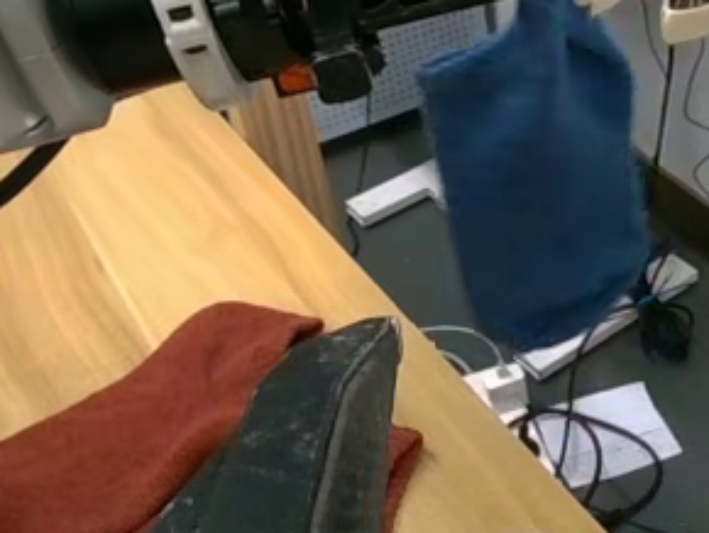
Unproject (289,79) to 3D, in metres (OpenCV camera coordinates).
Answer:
(-0.015, -0.047, 0.242)

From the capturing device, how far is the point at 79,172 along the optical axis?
0.591 metres

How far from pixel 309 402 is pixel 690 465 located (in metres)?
1.093

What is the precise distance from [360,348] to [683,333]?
1199mm

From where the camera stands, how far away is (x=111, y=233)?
0.530 meters

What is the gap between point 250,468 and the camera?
75 millimetres

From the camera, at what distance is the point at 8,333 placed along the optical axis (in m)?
0.479

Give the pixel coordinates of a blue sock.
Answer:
(539, 184)

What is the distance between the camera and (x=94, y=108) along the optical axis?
242 millimetres

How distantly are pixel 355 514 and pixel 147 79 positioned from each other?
7.18 inches

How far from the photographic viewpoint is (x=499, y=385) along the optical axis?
115.9cm

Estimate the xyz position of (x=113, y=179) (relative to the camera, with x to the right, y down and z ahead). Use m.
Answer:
(-0.135, -0.050, 0.576)

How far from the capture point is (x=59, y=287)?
501 millimetres

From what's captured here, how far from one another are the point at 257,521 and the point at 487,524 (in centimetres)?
28.3

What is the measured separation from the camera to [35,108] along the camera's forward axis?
0.778ft
